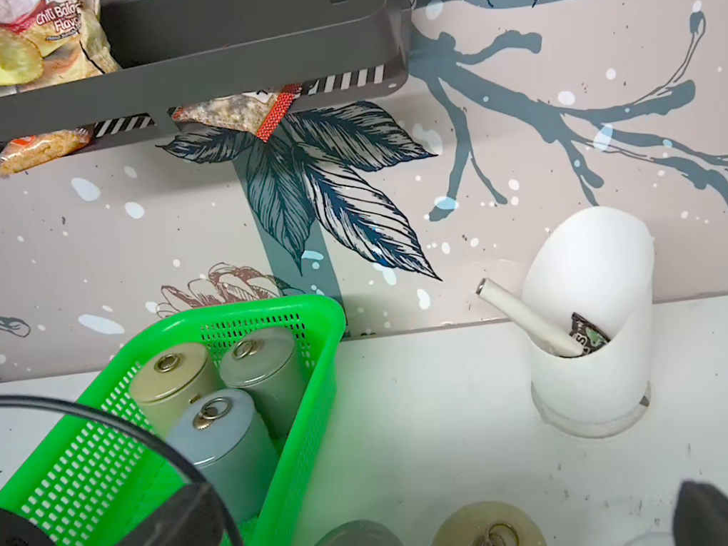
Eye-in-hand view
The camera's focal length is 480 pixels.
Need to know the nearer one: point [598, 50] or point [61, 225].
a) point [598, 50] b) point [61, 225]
a
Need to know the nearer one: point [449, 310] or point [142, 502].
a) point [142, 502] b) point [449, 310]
a
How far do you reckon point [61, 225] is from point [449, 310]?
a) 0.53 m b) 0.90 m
a
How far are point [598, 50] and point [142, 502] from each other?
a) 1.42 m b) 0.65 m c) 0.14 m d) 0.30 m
b
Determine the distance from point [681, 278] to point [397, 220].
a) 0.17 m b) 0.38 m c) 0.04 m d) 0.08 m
b
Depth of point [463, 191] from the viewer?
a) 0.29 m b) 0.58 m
b
